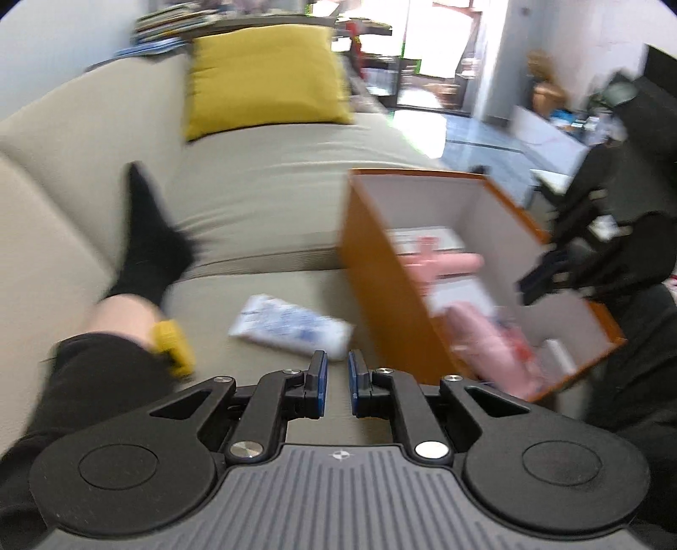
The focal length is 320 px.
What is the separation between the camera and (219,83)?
2.225ft

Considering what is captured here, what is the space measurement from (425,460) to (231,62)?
0.963m

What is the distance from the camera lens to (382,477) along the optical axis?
2.00 inches

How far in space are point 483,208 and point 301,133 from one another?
1.531ft

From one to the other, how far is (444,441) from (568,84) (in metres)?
2.859

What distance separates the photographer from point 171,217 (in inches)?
17.82

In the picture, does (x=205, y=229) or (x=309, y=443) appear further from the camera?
(x=205, y=229)

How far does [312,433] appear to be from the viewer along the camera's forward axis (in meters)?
0.249

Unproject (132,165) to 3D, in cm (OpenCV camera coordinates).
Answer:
(-32.1, -17.5, 38.3)

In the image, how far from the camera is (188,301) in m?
0.350

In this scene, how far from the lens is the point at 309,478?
51 mm

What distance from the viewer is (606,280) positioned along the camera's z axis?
172 mm

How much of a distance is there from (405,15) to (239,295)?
253.0 cm

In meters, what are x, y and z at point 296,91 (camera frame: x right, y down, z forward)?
(-0.113, -0.482, 0.699)

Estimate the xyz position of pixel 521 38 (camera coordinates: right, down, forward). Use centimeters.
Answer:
(150.6, -200.8, 170.1)

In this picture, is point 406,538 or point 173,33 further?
point 173,33

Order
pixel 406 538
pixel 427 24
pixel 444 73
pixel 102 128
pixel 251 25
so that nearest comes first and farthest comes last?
pixel 406 538, pixel 102 128, pixel 251 25, pixel 427 24, pixel 444 73

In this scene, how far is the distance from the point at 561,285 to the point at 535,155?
2.426m

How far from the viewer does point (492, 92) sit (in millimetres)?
2114

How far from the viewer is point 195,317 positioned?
33.3 centimetres

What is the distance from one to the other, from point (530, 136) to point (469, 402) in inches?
108.54

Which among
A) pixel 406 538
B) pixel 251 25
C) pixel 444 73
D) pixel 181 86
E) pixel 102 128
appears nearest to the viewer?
pixel 406 538

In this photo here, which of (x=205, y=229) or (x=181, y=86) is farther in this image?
(x=181, y=86)
